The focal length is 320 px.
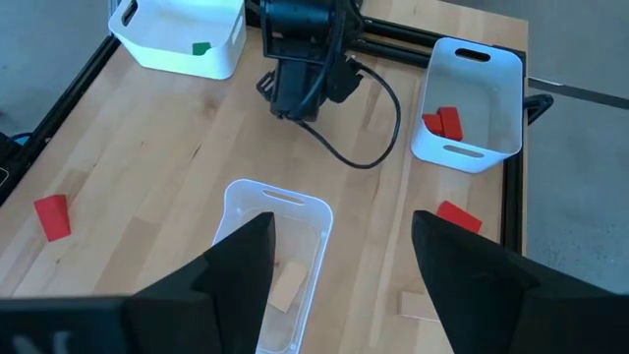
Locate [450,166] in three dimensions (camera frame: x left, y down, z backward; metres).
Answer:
(-0.217, -0.014, -0.507)

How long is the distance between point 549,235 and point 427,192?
3.647 ft

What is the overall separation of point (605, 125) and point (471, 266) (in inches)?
77.44

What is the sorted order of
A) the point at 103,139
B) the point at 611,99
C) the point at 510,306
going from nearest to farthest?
the point at 510,306 < the point at 103,139 < the point at 611,99

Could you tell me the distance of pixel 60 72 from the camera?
62.72 inches

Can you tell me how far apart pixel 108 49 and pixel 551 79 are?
1.894 m

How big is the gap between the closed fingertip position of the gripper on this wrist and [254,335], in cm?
4.4

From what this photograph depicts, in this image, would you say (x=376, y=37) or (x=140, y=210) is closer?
(x=140, y=210)

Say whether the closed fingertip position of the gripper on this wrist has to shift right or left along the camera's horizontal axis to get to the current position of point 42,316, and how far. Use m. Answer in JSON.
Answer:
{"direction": "left", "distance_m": 0.040}

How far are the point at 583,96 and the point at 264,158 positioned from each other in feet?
5.862

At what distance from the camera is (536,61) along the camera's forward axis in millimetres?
1643

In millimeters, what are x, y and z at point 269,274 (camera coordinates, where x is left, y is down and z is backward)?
(14, 30, -98)

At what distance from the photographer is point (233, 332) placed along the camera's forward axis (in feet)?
0.222

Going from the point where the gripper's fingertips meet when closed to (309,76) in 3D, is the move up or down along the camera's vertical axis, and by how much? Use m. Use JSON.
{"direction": "up", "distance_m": 0.131}

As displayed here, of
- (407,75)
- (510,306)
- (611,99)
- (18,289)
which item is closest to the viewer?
(510,306)

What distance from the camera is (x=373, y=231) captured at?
466mm

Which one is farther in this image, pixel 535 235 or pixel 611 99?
pixel 611 99

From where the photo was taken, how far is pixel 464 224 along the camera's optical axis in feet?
1.516

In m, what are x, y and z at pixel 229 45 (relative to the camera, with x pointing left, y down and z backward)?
(0.138, -0.211, -0.519)

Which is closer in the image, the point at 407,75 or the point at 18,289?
the point at 18,289

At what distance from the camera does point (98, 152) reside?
499 millimetres

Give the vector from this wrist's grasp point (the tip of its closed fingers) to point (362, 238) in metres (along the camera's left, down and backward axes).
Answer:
(-0.059, 0.072, -0.352)

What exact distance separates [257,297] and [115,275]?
437mm

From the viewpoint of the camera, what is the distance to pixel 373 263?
0.447 metres

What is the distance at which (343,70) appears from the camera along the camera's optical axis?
43.8 cm

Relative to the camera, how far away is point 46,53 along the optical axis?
1639 millimetres

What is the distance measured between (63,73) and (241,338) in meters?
2.039
